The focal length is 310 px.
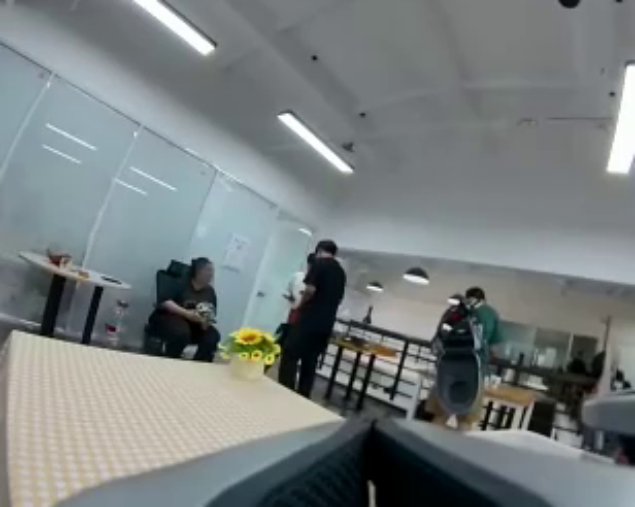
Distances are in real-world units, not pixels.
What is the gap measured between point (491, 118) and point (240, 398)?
12.834ft

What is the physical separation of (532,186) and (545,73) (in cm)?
152.7

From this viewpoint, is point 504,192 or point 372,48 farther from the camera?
point 504,192

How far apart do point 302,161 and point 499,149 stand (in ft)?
9.65

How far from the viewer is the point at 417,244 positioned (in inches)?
164.92

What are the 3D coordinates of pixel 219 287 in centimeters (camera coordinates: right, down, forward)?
(-129.8, 44.3, 406.5)

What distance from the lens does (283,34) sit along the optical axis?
9.898 feet

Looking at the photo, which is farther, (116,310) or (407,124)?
(407,124)

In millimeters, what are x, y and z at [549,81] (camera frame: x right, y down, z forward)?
(2229, -1750, 2345)

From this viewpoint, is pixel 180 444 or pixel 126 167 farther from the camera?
pixel 126 167

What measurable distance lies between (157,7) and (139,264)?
251.8 cm

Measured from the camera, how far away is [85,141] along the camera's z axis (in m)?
2.77

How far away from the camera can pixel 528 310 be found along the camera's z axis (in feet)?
15.00

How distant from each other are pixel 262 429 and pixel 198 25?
4014 millimetres

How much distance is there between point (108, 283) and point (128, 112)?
1.88m

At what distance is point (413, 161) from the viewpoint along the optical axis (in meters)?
4.61

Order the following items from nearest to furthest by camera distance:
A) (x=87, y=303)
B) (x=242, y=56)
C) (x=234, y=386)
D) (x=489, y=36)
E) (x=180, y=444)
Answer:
(x=180, y=444) → (x=234, y=386) → (x=489, y=36) → (x=87, y=303) → (x=242, y=56)

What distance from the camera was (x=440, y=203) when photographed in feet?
13.61

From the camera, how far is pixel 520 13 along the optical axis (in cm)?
188.9

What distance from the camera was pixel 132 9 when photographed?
2.75 meters

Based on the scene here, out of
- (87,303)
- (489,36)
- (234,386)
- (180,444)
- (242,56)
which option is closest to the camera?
(180,444)

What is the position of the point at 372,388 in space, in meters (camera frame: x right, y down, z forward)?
(0.709, 1.834, 3.937)

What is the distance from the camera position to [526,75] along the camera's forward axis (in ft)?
8.02
